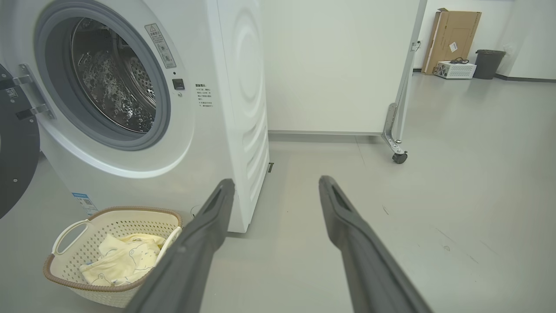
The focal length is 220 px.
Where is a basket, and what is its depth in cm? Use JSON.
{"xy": [113, 213], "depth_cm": 61.3}
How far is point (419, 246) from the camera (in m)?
0.631
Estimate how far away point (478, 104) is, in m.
1.663
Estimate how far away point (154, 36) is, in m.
0.403
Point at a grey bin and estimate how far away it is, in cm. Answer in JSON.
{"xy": [488, 63], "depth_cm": 238.2}
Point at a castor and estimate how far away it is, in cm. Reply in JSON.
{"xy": [399, 157], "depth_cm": 98.9}
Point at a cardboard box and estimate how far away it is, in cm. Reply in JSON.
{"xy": [451, 39], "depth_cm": 243.4}
